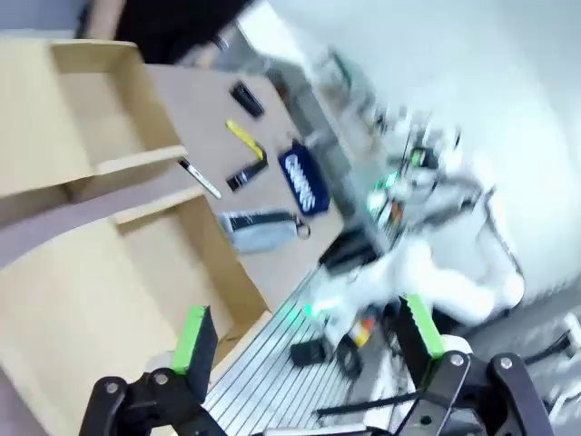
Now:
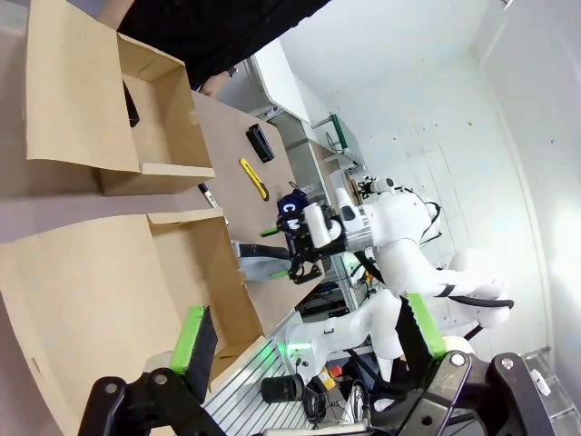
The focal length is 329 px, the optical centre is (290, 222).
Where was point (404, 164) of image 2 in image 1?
[417, 89]
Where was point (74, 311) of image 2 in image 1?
[50, 335]
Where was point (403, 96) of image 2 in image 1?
[403, 23]
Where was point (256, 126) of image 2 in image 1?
[240, 83]
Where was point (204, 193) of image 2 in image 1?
[187, 168]
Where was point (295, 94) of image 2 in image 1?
[288, 41]
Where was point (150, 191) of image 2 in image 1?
[121, 185]
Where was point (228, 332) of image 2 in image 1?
[233, 310]
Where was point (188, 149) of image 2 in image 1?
[157, 130]
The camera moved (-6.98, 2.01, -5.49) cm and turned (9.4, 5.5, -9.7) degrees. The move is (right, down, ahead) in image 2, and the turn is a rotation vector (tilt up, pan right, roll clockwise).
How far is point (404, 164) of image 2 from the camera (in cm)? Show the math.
Same point in image 1: (417, 89)
Lens distortion: too large to triangulate
Depth by eye ≈ 320.8 cm
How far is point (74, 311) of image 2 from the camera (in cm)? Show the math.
Same point in image 1: (50, 335)
Lens distortion: too large to triangulate
Depth by eye ≈ 26.2 cm
